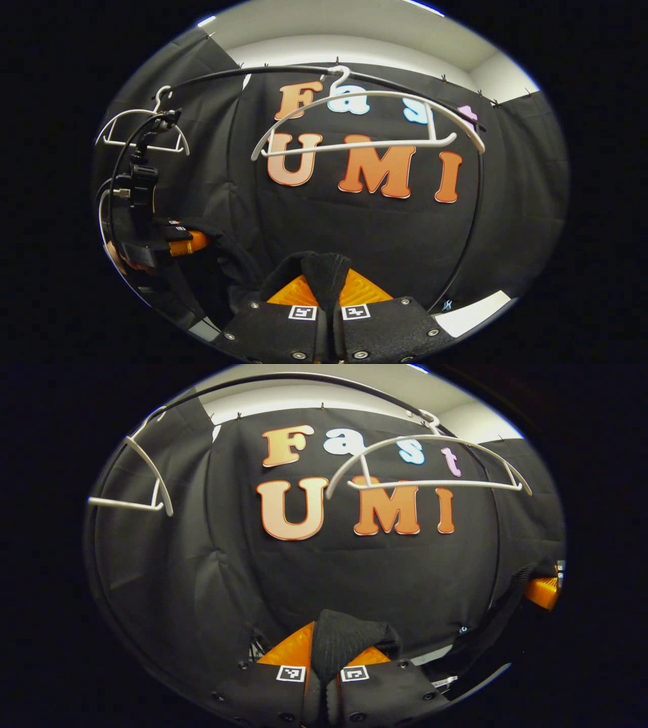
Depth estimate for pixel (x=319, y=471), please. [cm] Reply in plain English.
Seen from the camera, pixel (x=319, y=471) lies at a depth of 71.6 cm.
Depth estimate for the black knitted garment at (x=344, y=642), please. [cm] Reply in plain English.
Seen from the camera, the black knitted garment at (x=344, y=642) lies at a depth of 8.6 cm.
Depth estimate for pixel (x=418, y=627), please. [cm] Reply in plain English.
Seen from the camera, pixel (x=418, y=627) lies at a depth of 82.4 cm.
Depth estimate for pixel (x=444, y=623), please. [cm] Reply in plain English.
Seen from the camera, pixel (x=444, y=623) lies at a depth of 84.8 cm.
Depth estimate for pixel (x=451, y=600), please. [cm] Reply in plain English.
Seen from the camera, pixel (x=451, y=600) lies at a depth of 81.6 cm.
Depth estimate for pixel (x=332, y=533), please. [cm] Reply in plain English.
Seen from the camera, pixel (x=332, y=533) lies at a depth of 74.6 cm.
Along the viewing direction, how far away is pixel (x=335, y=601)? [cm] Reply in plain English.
Seen from the camera, pixel (x=335, y=601) lies at a depth of 78.7 cm.
